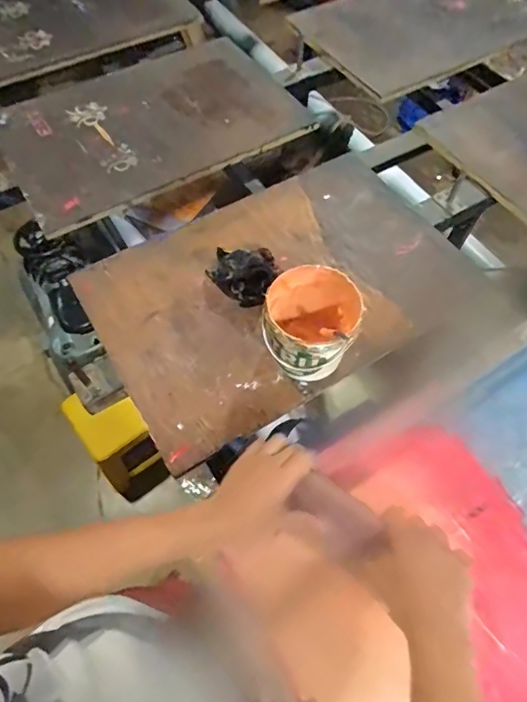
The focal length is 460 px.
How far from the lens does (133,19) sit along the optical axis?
122.2 cm

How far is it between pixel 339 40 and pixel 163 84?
48.3cm

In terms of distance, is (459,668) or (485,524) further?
(485,524)

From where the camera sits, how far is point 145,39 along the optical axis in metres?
1.230

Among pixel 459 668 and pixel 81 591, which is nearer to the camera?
pixel 459 668

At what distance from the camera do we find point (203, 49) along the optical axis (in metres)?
1.105

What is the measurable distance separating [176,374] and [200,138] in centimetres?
59.0

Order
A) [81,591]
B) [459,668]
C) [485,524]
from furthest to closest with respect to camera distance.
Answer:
1. [485,524]
2. [81,591]
3. [459,668]

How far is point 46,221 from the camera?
881mm

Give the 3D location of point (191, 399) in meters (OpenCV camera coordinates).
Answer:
(-0.105, 0.071, 0.670)

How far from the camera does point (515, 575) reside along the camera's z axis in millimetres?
560

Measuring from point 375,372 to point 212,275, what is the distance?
314 millimetres

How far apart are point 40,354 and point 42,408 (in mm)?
211

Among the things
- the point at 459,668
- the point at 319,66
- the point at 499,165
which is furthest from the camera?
the point at 319,66

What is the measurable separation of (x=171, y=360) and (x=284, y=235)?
0.300 meters

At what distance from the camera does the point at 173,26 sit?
1.233 meters

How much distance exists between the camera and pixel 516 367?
0.690m

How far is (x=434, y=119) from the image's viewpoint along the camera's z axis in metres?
1.047

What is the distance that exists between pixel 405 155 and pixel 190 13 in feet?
2.288

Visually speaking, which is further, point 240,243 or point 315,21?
point 315,21

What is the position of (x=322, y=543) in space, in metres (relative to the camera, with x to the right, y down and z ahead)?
(0.068, 0.220, 0.527)

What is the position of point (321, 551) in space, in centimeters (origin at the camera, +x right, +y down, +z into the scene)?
(6.7, 23.0, 52.7)

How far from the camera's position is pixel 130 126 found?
1.050 metres
